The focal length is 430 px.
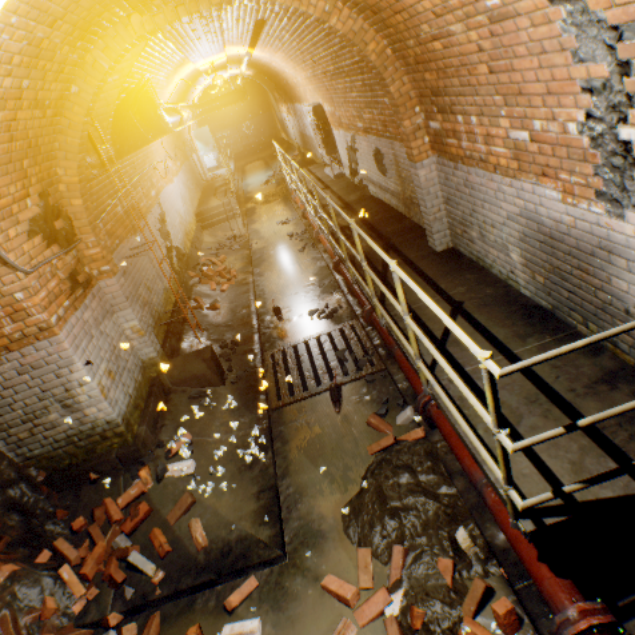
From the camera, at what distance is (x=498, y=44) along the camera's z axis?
3038mm

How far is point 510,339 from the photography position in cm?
409

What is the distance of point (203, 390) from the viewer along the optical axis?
620 cm

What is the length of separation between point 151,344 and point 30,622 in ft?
10.1

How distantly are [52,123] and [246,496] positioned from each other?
4.42 metres

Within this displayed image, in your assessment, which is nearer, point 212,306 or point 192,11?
point 192,11

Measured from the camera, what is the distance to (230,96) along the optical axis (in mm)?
16147

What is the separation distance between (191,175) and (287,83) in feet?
16.0

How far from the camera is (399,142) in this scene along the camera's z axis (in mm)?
6237

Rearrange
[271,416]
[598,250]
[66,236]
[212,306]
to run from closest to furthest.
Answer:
[598,250], [66,236], [271,416], [212,306]

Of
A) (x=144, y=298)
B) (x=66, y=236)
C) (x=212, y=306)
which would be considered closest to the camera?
(x=66, y=236)

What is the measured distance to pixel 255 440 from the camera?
5.22 m

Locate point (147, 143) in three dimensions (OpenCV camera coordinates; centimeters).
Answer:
(-401, -410, 950)

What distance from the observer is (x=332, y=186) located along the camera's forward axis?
35.4ft

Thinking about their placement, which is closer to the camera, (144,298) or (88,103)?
(88,103)

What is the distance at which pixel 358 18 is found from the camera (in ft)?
14.6

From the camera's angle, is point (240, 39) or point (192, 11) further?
point (240, 39)

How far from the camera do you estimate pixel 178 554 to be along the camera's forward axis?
424 centimetres

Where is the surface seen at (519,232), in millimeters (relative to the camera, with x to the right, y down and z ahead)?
(1909, -822, 4156)

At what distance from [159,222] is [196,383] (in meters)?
4.38

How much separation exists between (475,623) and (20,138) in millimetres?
5317

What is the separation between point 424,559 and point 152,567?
2537mm

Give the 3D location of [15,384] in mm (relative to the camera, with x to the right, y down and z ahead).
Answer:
(-3167, 697, 4321)
